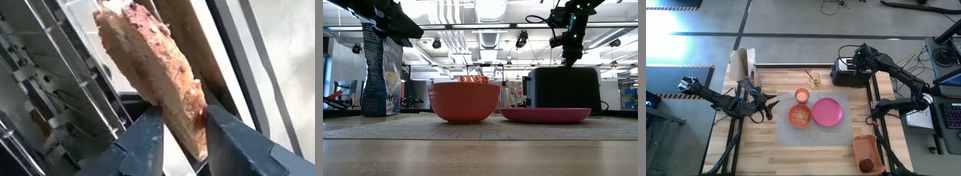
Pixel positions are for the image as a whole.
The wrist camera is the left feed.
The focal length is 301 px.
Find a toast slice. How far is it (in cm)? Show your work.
Position in the image: (149, 73)
Endpoints: (134, 88), (181, 52)
Size in pixels = sqrt((181 - 134)^2 + (88 - 52)^2) = 59 px
Physical size: about 2.1 cm
Distance = focal length * physical size / size in pixels = 301 * 2.1 / 59 = 10.7 cm
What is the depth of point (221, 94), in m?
0.14
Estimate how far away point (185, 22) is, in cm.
13.1
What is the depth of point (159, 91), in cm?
10.4
